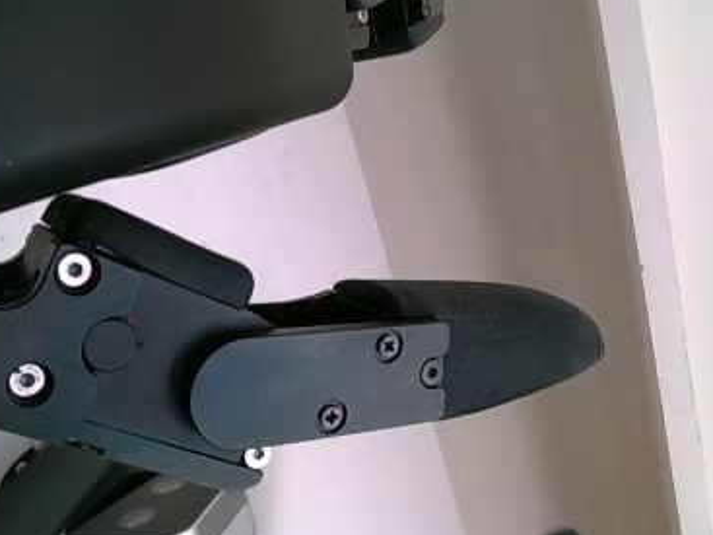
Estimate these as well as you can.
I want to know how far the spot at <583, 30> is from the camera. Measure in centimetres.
41.1

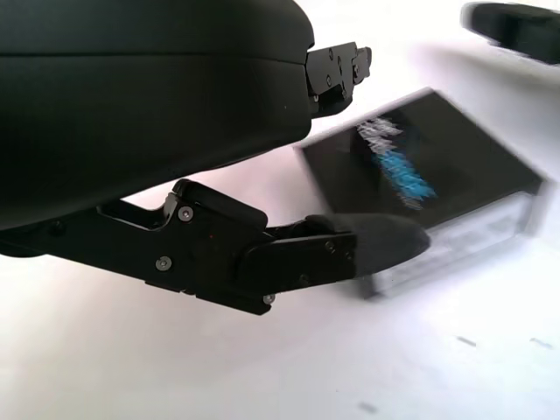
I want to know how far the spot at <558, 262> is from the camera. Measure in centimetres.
15.8

